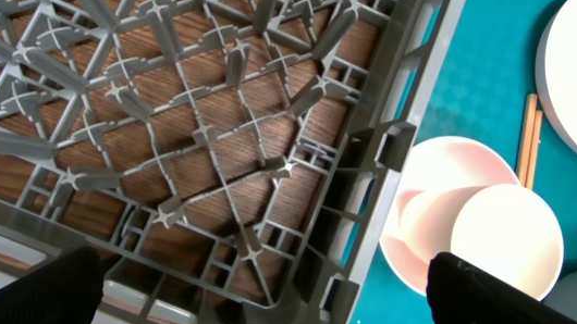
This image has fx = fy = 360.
### With pixel x growing to the right, is the gripper's x-coordinate smaller or larger than the white cup at x=506, y=238's in the camera image?
Smaller

### Turning the camera which way, left or right, would fail to move the teal tray at x=473, y=64 toward the centre of the frame?
Left

